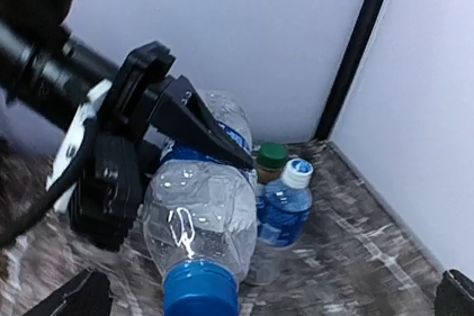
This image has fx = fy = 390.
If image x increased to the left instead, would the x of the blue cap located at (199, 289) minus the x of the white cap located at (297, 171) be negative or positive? Positive
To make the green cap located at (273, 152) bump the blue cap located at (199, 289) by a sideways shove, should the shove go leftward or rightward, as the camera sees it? Leftward
